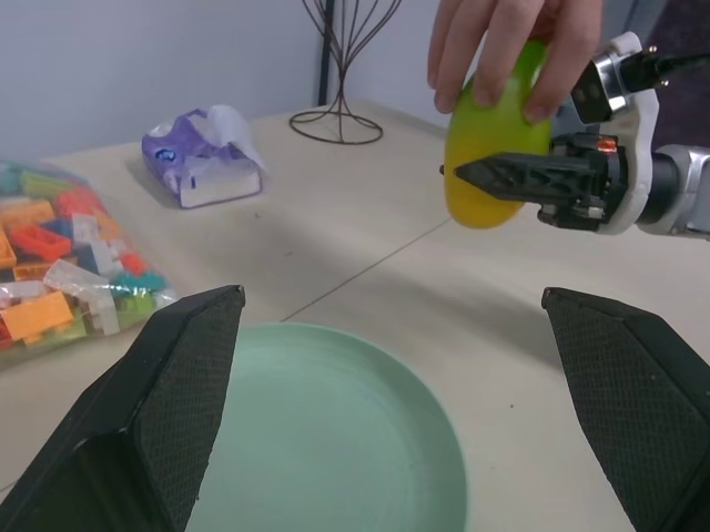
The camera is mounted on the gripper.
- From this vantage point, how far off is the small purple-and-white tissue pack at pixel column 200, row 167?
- 42.3 cm
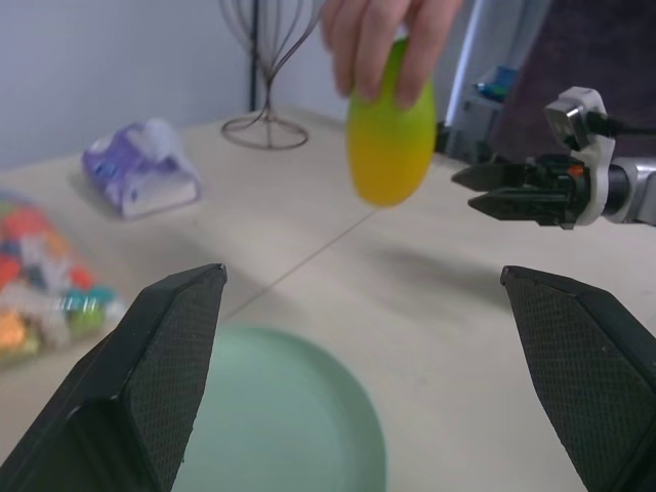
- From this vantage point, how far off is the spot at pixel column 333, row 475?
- 23.8 cm
